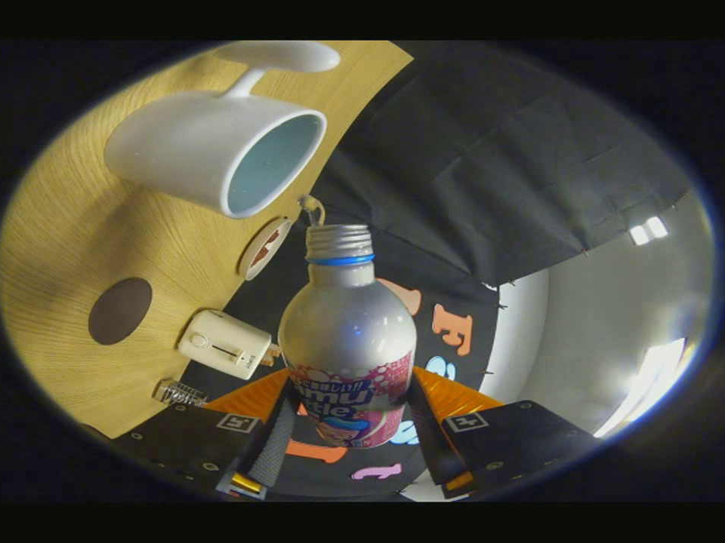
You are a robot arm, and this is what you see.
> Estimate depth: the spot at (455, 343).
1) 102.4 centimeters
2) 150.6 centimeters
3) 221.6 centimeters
1
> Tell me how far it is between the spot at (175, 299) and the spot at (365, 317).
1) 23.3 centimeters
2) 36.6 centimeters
2
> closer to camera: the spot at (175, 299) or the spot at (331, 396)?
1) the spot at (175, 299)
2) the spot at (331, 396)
2
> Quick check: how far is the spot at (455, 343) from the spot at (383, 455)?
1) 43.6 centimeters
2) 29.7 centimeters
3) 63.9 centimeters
3
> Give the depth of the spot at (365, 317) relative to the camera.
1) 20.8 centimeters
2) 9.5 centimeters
2
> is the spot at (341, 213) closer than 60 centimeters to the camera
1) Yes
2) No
2
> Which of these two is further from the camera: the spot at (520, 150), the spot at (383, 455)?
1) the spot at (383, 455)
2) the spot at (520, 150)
1
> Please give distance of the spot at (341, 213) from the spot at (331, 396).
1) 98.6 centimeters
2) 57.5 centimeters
1
